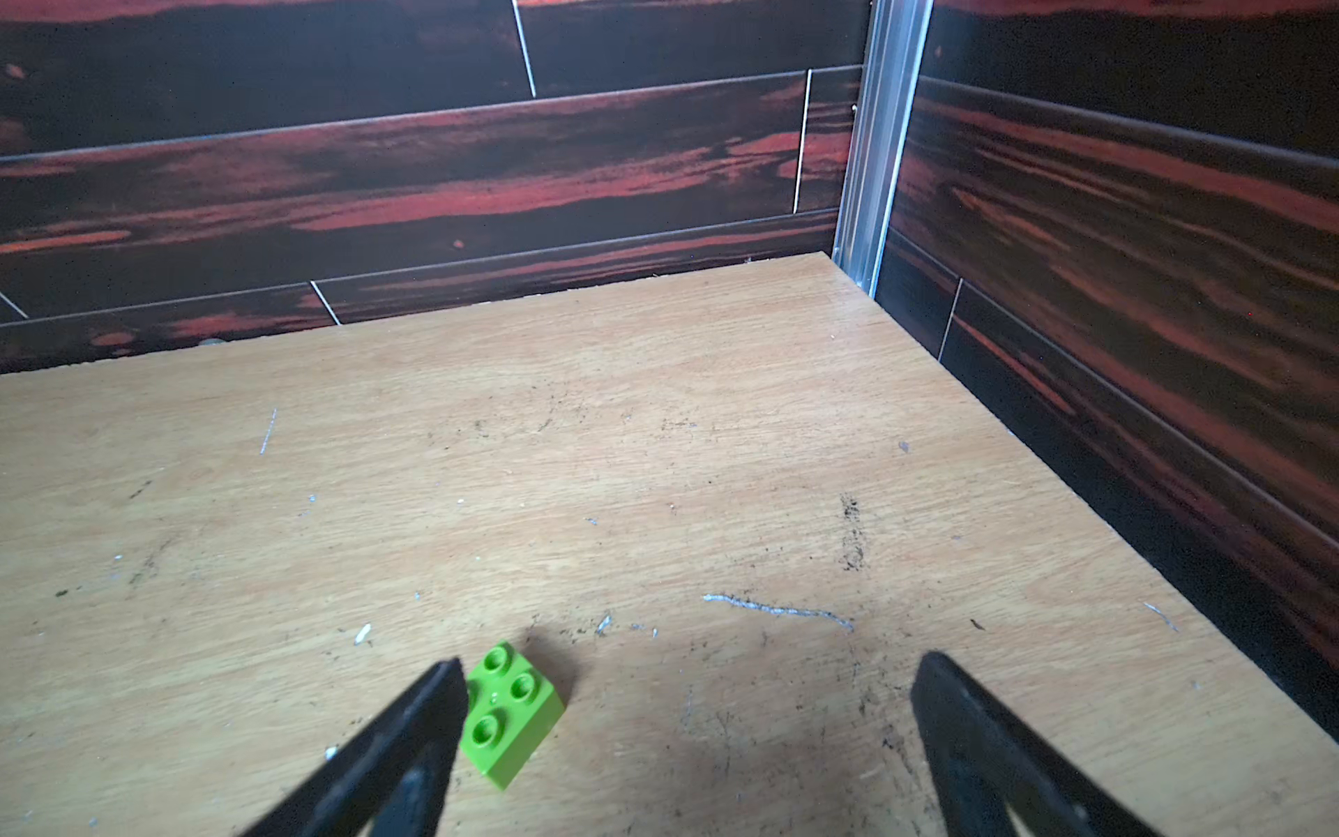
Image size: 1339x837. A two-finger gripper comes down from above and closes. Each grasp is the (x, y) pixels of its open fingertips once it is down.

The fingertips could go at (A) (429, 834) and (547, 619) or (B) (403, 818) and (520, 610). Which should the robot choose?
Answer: A

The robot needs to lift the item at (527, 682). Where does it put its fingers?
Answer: [[441, 667], [595, 774]]

